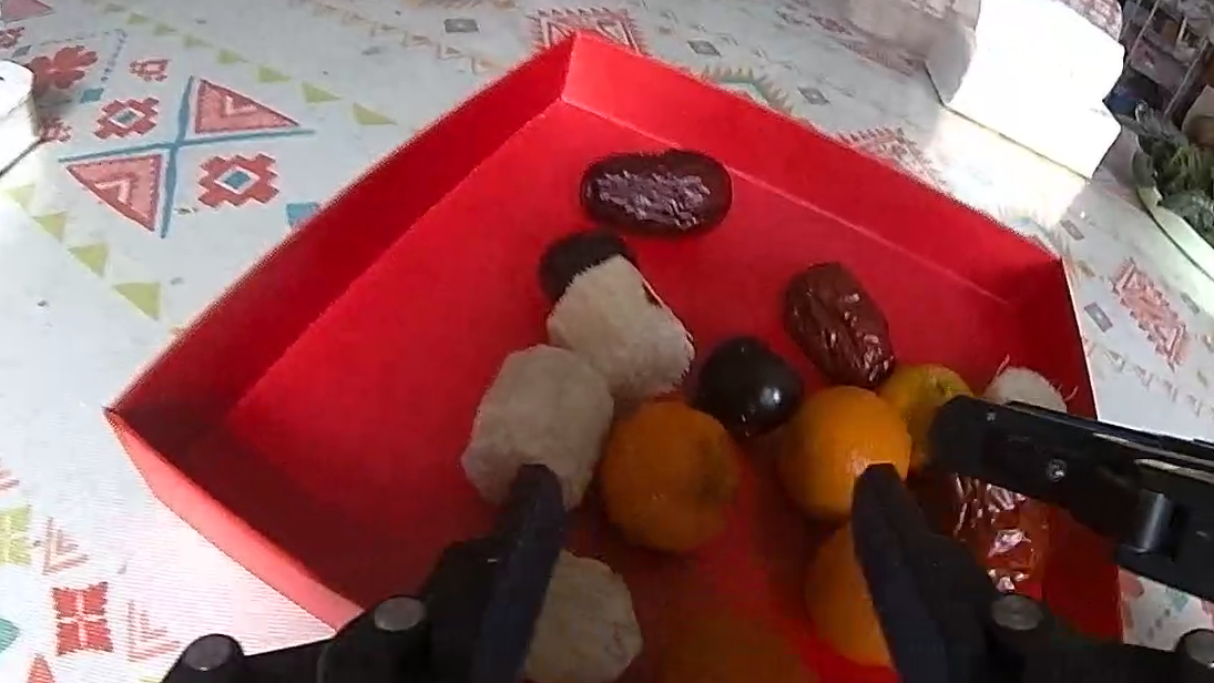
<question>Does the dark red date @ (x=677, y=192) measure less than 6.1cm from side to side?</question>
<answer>yes</answer>
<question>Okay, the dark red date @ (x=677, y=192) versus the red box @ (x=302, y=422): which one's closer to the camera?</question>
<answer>red box</answer>
